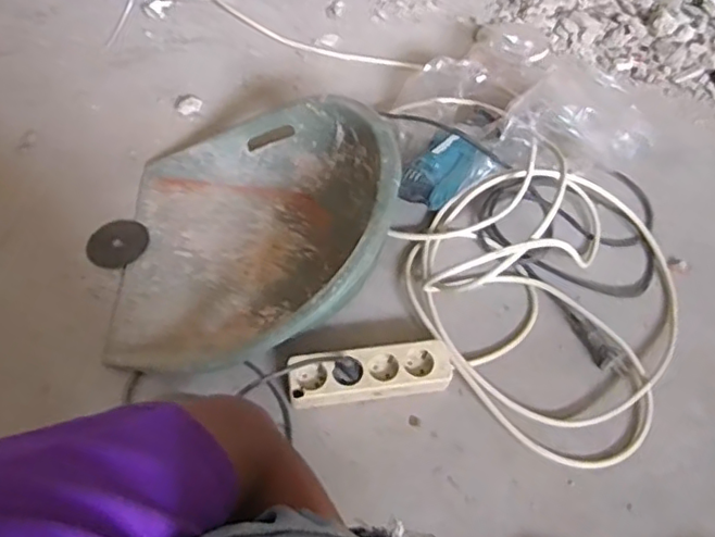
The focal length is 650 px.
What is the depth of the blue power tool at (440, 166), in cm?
100.3
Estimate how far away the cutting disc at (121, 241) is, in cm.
94.8
